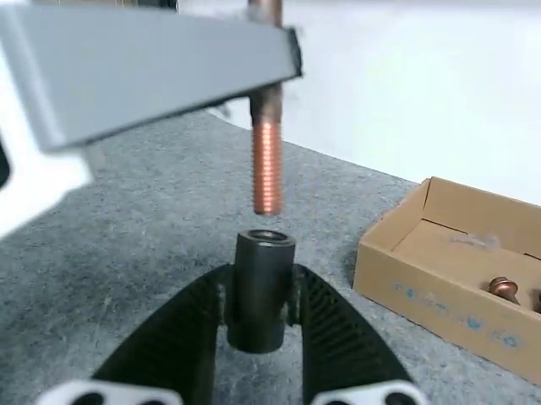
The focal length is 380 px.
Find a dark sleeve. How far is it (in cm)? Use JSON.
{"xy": [259, 261], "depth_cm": 12.0}
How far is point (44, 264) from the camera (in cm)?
32.9
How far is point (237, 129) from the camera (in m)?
0.64
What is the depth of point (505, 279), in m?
0.29
